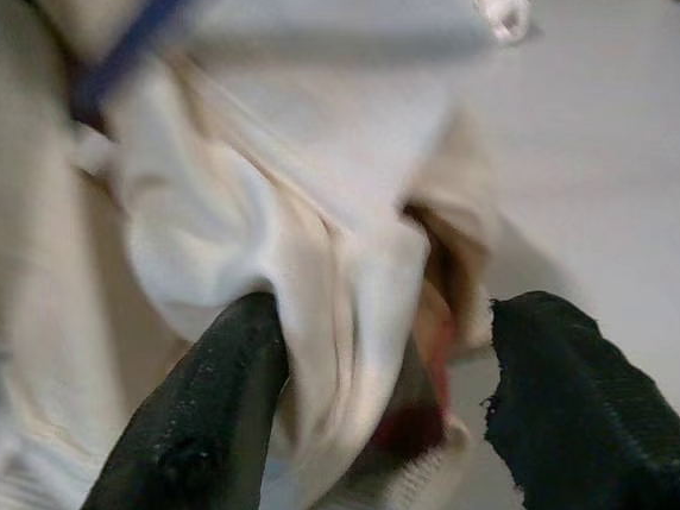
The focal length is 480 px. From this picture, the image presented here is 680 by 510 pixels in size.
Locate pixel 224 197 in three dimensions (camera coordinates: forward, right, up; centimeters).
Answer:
(10.5, -2.5, 1.2)

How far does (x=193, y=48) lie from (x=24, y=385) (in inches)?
3.60

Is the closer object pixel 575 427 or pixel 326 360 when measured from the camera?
pixel 575 427

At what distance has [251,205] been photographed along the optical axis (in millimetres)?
102

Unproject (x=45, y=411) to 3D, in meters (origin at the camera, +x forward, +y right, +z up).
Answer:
(0.121, -0.074, -0.039)

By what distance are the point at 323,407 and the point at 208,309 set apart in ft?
0.109

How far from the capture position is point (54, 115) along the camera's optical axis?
0.119 metres

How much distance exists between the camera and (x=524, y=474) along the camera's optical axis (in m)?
0.080

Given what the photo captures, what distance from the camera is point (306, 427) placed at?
0.092 meters

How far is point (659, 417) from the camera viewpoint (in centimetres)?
6.0

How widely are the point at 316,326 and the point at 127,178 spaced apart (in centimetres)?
6.0

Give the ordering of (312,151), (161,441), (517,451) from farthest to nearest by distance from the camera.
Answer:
(312,151) > (517,451) > (161,441)

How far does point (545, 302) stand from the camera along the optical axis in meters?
0.088

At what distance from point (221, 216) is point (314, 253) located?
24mm

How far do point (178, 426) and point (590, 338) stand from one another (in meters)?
0.063

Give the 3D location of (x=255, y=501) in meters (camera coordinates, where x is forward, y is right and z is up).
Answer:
(0.073, -0.013, -0.038)

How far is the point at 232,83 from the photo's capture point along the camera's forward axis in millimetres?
105

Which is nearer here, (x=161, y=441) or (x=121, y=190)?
(x=161, y=441)

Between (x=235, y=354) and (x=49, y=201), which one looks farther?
(x=49, y=201)

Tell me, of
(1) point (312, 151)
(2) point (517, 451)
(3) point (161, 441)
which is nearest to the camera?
(3) point (161, 441)

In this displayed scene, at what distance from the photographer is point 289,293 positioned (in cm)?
8.9

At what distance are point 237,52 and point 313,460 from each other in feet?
0.286

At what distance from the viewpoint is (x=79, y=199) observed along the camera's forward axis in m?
0.120
